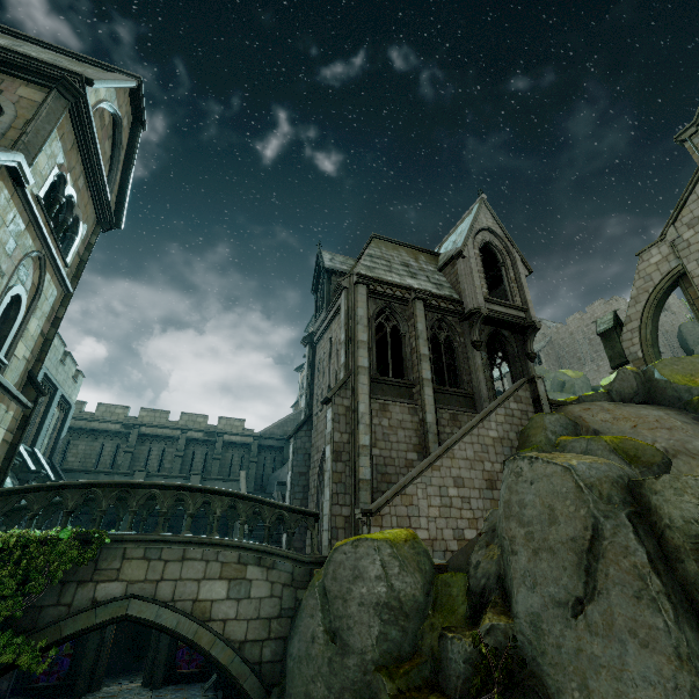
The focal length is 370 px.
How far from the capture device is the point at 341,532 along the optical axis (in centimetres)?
1344

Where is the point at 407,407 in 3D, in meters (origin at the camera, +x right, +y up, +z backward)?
(2.63, -2.62, -16.77)

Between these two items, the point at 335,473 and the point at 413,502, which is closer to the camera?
the point at 413,502

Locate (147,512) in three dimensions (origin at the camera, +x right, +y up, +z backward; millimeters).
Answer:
(-6449, -5234, -11869)

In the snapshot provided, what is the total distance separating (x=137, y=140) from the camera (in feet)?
55.1

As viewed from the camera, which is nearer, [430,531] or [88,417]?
[430,531]

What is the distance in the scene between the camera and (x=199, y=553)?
30.2 feet

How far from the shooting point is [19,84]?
35.7ft

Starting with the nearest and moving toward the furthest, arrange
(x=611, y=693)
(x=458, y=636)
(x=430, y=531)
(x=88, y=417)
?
(x=611, y=693)
(x=458, y=636)
(x=430, y=531)
(x=88, y=417)

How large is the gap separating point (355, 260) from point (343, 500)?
1792 centimetres

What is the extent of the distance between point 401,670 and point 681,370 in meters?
16.9

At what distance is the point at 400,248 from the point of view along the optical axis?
24.8 m

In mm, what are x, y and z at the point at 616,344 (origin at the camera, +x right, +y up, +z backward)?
(15174, 261, -21202)

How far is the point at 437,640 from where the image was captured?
285 inches

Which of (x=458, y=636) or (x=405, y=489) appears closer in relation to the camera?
(x=458, y=636)

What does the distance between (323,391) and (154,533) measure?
12.5 m

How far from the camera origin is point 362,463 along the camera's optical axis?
47.1 feet

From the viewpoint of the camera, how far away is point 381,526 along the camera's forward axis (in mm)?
11683

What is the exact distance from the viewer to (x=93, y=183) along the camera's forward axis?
14.3 meters

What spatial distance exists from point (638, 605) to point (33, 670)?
10.6 m

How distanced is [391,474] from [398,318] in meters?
8.06

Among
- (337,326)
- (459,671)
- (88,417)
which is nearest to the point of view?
(459,671)

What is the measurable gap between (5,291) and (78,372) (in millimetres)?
16161
